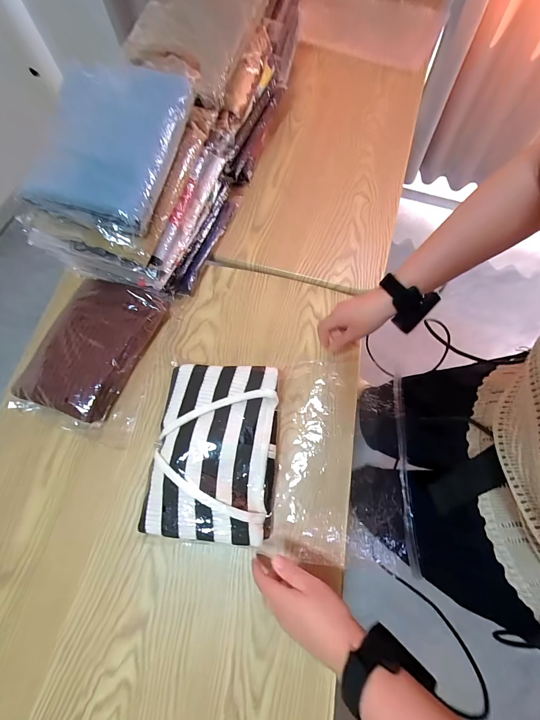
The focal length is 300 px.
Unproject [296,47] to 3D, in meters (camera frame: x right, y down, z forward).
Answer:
(0.077, -0.903, 0.861)

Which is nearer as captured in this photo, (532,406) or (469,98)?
(532,406)

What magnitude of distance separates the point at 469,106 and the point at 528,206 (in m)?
1.303

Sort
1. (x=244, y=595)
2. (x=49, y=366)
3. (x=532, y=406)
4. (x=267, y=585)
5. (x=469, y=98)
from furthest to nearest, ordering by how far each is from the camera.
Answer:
(x=469, y=98)
(x=49, y=366)
(x=244, y=595)
(x=267, y=585)
(x=532, y=406)

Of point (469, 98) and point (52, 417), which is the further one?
point (469, 98)

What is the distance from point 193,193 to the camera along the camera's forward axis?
50.3 centimetres

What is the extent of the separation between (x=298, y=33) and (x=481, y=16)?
64.0cm

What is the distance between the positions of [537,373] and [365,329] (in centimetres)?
22.6

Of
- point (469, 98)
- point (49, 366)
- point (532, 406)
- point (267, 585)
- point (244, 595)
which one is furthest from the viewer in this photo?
point (469, 98)

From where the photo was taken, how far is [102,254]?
45.4 cm

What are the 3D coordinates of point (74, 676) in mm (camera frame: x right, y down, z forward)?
(-250, 404, 380)

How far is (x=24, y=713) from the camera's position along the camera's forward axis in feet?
1.213

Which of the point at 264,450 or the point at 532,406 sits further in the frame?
the point at 264,450

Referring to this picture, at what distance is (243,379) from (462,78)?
1.410 m

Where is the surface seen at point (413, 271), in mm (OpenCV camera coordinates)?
(192, -119, 398)

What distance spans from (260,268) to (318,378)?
26.0 cm

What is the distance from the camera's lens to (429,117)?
1.169 m

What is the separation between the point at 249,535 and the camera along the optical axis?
38.1 centimetres

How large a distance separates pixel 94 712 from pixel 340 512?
0.389 m

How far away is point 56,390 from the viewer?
451mm

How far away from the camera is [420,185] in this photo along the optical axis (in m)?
1.453

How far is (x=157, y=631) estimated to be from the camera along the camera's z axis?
1.282 feet

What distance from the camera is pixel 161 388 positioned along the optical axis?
1.646 feet
